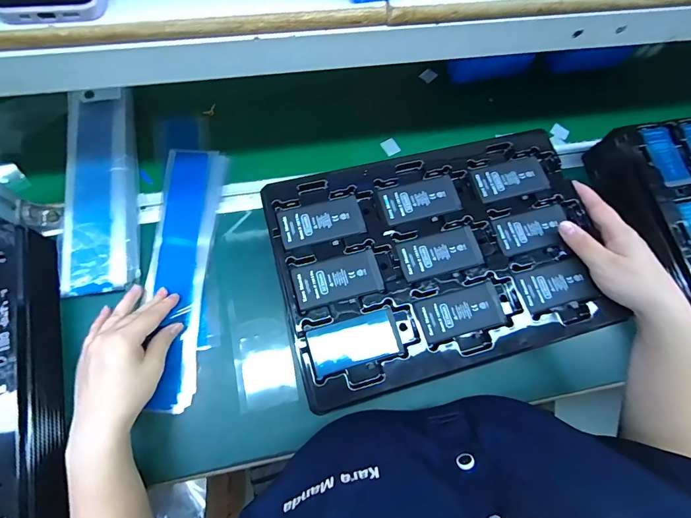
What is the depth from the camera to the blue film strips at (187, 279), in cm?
45.5
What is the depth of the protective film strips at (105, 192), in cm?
45.8
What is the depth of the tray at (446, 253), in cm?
38.1
